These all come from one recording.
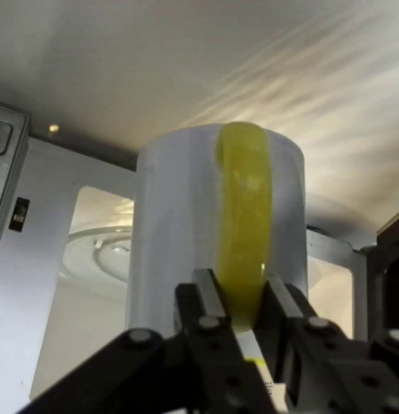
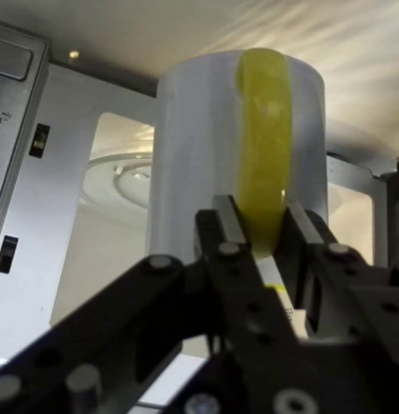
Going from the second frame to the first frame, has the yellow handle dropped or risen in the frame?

dropped

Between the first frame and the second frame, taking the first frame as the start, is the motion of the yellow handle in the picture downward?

no

